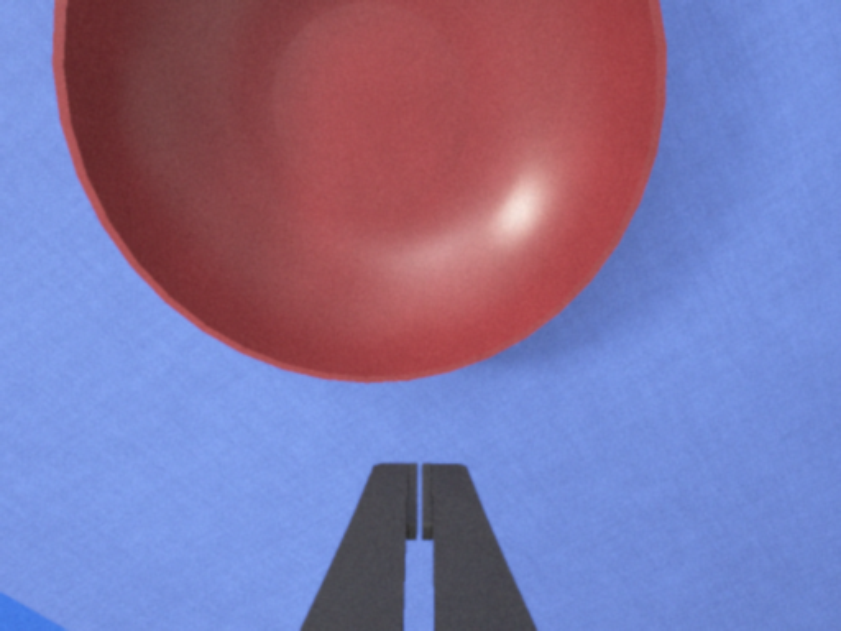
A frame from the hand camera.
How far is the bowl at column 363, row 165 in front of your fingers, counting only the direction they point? 13.7 centimetres forward.
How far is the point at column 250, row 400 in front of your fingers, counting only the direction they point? 13.6 centimetres forward.
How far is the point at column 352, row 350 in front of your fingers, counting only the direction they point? 10.4 centimetres forward.
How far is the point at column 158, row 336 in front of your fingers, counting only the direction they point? 13.4 centimetres forward.
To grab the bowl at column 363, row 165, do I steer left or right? Left.
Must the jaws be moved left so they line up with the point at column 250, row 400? Yes.
